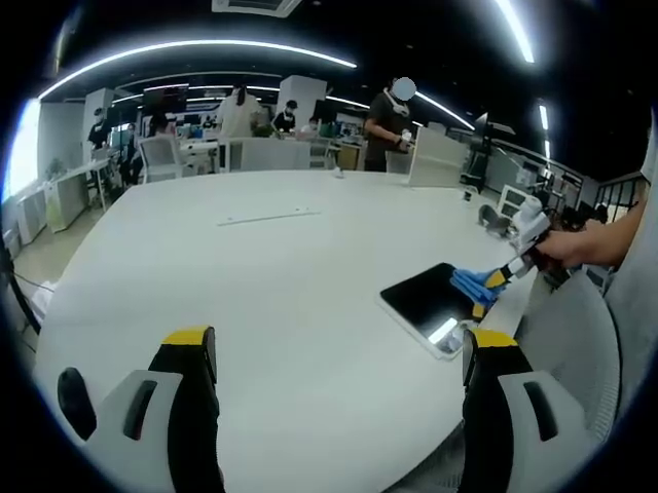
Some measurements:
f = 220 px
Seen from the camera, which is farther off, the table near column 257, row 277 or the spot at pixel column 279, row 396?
That's the table near column 257, row 277.
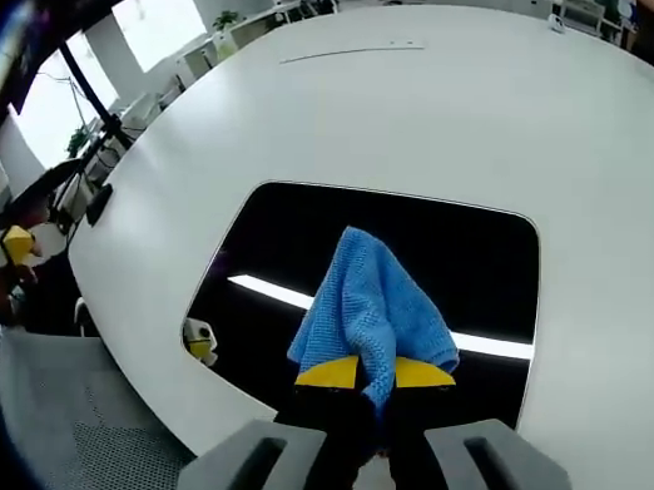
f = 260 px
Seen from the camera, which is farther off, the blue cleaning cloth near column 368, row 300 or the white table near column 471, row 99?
That's the white table.
